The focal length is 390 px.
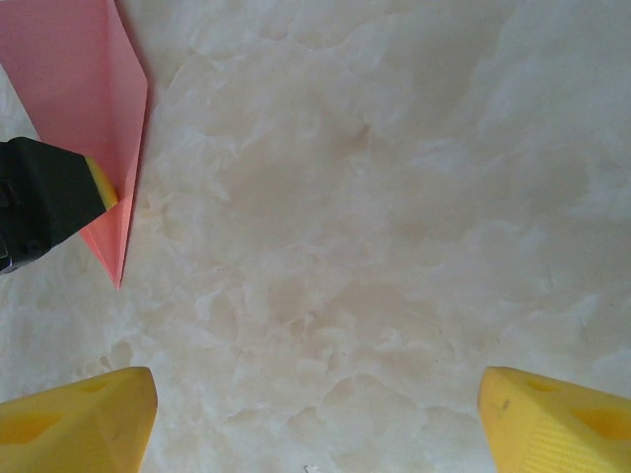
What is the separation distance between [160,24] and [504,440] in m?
0.28

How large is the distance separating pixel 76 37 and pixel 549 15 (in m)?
0.28

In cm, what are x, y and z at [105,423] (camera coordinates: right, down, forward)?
(-4.0, 3.5, 7.3)

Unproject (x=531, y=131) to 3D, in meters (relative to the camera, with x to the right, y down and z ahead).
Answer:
(0.075, -0.038, 0.134)

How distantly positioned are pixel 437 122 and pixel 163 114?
173 mm

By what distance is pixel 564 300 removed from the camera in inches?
5.03

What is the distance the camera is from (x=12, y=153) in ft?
0.65

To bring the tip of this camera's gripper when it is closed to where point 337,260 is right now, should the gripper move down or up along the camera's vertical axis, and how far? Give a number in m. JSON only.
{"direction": "up", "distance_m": 0.026}

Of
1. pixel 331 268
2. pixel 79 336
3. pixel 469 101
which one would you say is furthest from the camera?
pixel 79 336

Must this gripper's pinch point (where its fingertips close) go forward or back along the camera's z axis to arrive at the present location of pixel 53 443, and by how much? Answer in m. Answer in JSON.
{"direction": "back", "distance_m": 0.033}

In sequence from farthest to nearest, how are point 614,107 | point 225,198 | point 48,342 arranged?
point 48,342
point 225,198
point 614,107

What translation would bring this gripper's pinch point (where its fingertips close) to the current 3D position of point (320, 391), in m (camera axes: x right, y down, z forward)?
(0.002, 0.034, 0.083)

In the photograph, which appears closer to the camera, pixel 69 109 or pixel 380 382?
pixel 380 382

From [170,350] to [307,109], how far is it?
0.16 metres

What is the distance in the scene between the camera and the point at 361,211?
16.9cm

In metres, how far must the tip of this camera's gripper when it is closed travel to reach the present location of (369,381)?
0.08

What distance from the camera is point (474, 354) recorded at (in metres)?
0.14

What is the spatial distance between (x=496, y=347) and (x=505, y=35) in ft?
0.37

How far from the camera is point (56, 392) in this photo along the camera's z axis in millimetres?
76

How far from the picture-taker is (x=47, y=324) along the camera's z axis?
1.039 ft

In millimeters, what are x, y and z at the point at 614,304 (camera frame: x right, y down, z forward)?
(94, 20, 121)

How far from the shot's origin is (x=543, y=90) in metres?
0.13

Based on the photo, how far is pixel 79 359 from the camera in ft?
0.95

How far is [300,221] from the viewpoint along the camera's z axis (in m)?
0.18

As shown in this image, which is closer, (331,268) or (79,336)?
(331,268)

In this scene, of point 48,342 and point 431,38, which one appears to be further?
point 48,342

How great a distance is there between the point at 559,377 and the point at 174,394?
0.20m
